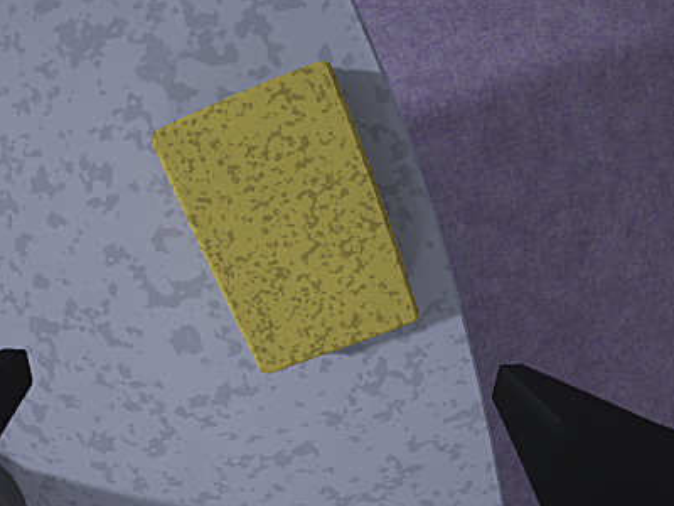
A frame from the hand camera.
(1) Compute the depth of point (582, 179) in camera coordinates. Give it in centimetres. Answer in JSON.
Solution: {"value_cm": 107}
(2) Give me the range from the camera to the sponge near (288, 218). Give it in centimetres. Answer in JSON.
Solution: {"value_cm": 17}
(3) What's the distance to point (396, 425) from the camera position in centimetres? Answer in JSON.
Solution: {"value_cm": 24}
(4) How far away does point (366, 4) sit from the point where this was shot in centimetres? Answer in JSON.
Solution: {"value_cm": 91}
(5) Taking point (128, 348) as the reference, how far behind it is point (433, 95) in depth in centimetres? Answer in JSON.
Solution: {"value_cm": 77}
